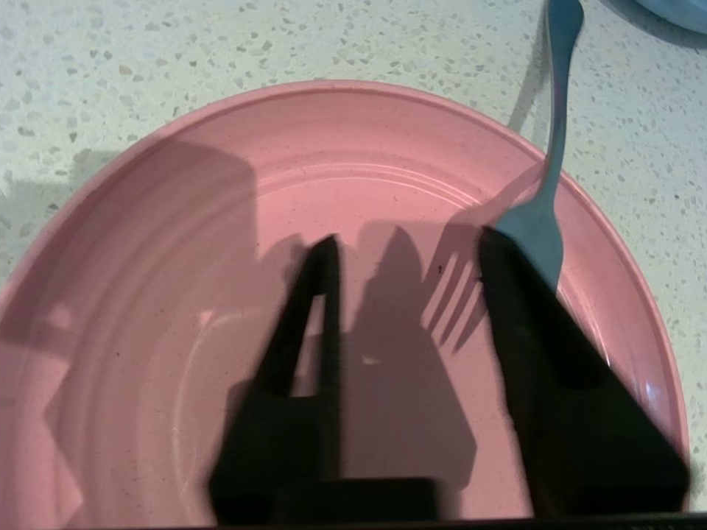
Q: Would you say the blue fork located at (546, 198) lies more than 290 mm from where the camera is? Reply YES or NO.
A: NO
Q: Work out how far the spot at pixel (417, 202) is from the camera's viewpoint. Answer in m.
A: Around 0.16 m.
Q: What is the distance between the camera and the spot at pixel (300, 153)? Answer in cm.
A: Around 14 cm.
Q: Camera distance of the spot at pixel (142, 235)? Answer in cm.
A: I'd estimate 13 cm.
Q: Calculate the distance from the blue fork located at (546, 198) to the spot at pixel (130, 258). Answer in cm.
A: Looks like 13 cm.
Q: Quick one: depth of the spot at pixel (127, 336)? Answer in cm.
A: I'd estimate 12 cm.
